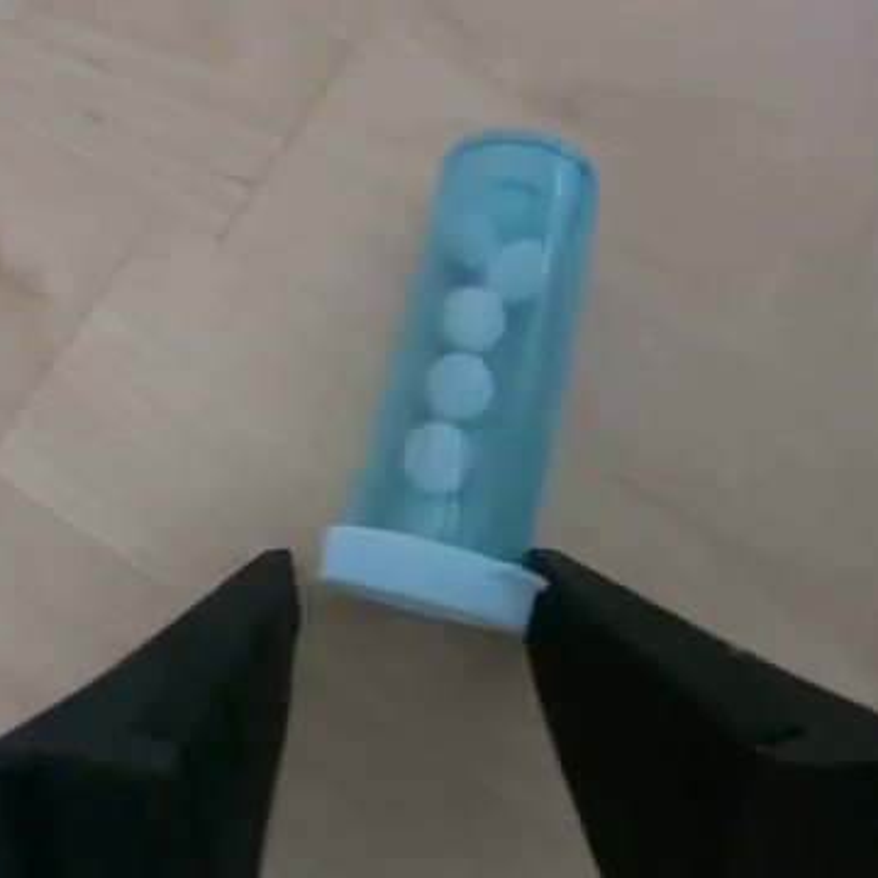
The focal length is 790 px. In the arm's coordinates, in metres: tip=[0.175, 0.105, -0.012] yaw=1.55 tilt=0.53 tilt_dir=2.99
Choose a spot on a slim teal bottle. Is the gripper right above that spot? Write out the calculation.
Slim teal bottle: at (428, 547)
Spot straight below the gripper: (406, 575)
Offset right in the image ≈ -0.001 m
Offset up in the image ≈ 0.003 m
Image right, in the arm's axes = (cos(yaw), sin(yaw)) = (cos(1.55), sin(1.55)) = (0.021, 1.000)
Image up, in the arm's axes = (-sin(yaw), cos(yaw)) = (-1.000, 0.021)
Move = offset right × image right + offset up × image up = -0.001 × (0.021, 1.000) + 0.003 × (-1.000, 0.021) = (-0.003, -0.001) m
Target = tip + move = (0.175, 0.105) + (-0.003, -0.001) = (0.172, 0.104) m
Distance to move = √((-0.003)² + (-0.001)²) = 0.003 m
Lined up (within 0.02 m)? 0.003 < 0.02, so yes
